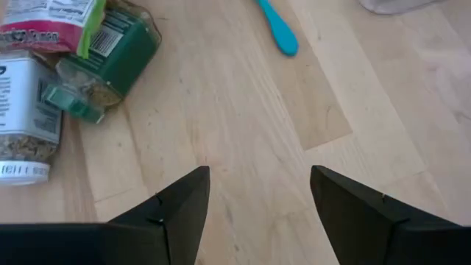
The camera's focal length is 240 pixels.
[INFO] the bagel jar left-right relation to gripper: left
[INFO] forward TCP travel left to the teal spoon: 15.6 cm
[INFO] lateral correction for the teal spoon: 2.9 cm right
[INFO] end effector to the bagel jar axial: 7.6 cm
